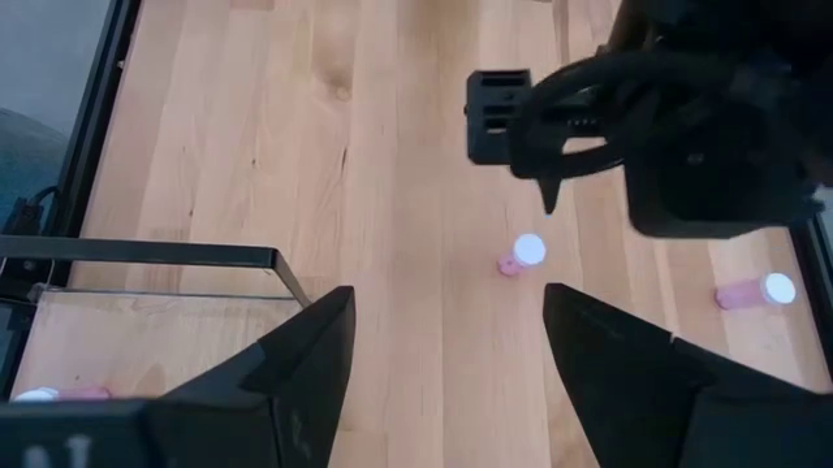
Would pushing the pink bottle at 771,290 to the left, as seen from the camera, move it toward the round white bottle cap at 530,248?
(A) no (B) yes
Answer: B
To slide the pink bottle at 771,290 toward the round white bottle cap at 530,248, which way do I push it, left or right, from the camera's view?
(A) right (B) left
Answer: B
